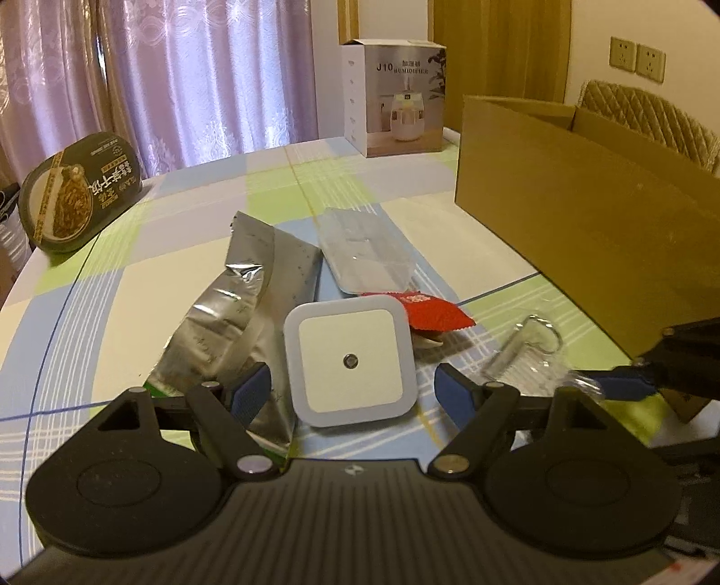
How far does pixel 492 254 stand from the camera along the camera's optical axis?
0.296 metres

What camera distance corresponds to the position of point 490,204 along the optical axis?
31.2 centimetres

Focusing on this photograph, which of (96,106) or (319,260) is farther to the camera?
(96,106)

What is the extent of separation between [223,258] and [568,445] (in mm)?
303

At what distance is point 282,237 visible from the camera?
24.9 centimetres

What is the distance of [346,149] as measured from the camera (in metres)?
0.525

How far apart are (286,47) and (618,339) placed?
4.549 ft

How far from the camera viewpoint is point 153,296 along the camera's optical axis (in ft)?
0.855

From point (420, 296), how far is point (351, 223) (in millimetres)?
144

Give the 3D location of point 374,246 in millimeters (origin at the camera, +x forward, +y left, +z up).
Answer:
(306, -18, 38)

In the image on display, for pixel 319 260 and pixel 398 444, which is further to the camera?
pixel 319 260

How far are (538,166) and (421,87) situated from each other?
0.286 metres

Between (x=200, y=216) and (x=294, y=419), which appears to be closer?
(x=294, y=419)

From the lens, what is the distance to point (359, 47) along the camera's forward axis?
1.277 feet

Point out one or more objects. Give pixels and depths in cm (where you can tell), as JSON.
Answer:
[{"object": "table", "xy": [113, 315], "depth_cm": 24.3}, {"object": "humidifier carton", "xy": [396, 94], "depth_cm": 43.2}, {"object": "clear flat bag", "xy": [364, 247]}, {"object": "dark noodle bowl pack", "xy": [76, 193], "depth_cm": 31.3}, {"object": "red sachet", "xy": [434, 310], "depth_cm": 19.9}, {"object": "white square night light", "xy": [349, 360], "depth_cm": 16.7}]

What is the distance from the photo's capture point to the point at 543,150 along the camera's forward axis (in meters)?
0.221

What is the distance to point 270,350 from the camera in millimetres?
172

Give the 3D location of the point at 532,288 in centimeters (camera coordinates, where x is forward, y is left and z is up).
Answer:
(25.9, -15.2, -0.1)
